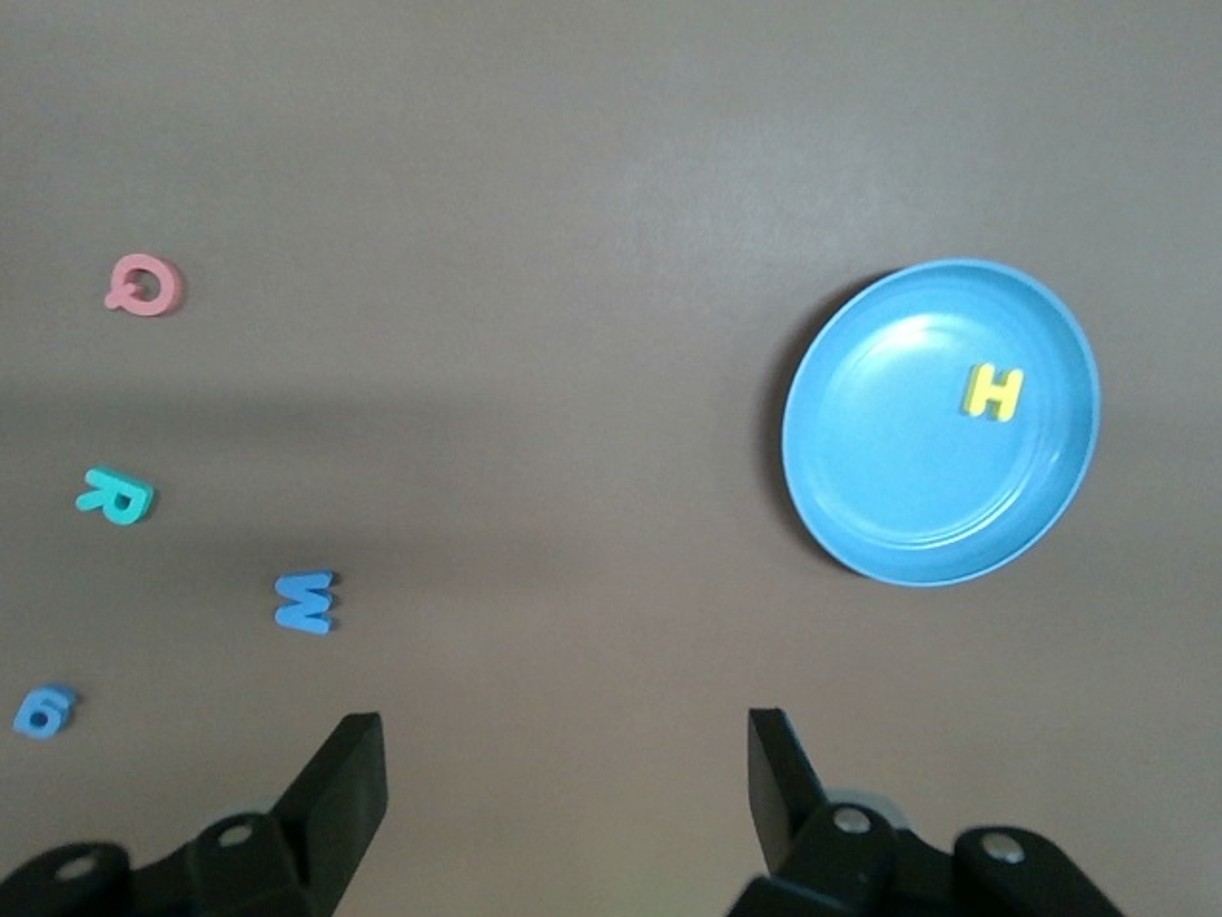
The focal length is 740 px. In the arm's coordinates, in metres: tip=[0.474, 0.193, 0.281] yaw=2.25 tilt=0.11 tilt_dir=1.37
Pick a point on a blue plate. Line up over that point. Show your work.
Blue plate: pixel (930, 459)
Spot straight below the gripper: (556, 465)
Error right in the picture ≈ 0.234 m
Error up in the picture ≈ -0.004 m
Picture right, in the arm's axes = (cos(yaw), sin(yaw)) = (cos(2.25), sin(2.25)) = (-0.628, 0.778)
Picture up, in the arm's axes = (-sin(yaw), cos(yaw)) = (-0.778, -0.628)
Move = error right · picture right + error up · picture up = 0.234 · (-0.628, 0.778) + (-0.004) · (-0.778, -0.628) = (-0.144, 0.185) m
Target = tip + move = (0.474, 0.193) + (-0.144, 0.185) = (0.330, 0.378) m
Distance to move = √((-0.144)² + 0.185²) = 0.234 m
Already lined up (within 0.02 m)? 0.234 ≥ 0.02, so no
